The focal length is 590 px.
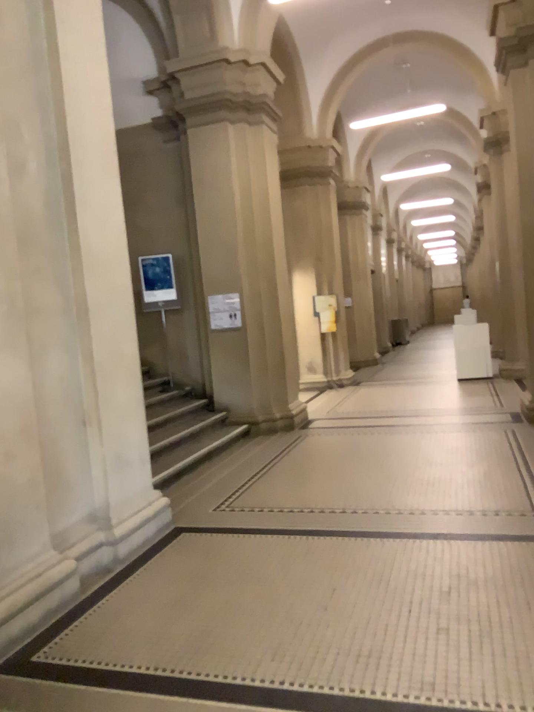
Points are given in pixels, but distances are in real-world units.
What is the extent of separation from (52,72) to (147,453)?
257 cm

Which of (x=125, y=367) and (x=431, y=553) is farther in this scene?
(x=125, y=367)

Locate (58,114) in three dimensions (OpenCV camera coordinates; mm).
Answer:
(-1283, -1468, 3600)

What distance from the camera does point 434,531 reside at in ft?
12.3

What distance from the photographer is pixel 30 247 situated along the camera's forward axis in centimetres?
330

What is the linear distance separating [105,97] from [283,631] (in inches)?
137

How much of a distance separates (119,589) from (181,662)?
89 cm

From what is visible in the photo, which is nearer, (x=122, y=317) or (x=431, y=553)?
(x=431, y=553)

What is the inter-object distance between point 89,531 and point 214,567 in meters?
0.79

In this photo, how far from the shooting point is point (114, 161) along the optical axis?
13.3 ft

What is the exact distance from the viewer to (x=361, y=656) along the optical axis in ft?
8.03

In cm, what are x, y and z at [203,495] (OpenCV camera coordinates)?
(-53, 116, 483)

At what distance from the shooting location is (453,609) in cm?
276

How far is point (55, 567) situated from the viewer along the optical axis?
3.15 metres

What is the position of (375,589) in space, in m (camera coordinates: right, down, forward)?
(0.55, 1.21, 3.03)

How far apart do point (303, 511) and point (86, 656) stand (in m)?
1.97

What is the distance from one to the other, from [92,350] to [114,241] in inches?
29.9

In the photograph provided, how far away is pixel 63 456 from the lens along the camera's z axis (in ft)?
11.4

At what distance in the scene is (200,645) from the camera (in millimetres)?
2662

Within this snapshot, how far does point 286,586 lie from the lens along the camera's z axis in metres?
3.17
